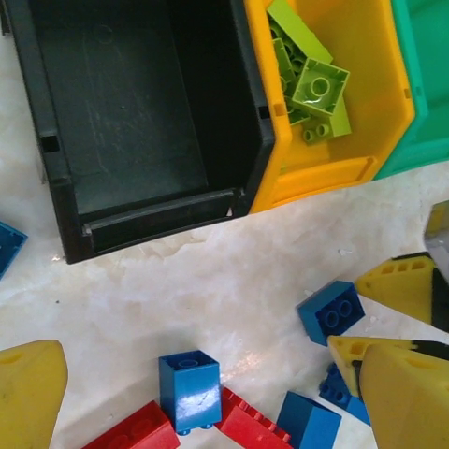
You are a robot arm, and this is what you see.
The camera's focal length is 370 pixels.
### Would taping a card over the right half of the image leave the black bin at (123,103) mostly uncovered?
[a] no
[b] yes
[b]

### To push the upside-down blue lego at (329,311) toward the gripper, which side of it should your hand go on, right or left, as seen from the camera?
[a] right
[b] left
[a]

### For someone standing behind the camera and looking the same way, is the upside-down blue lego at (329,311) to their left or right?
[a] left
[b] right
[b]

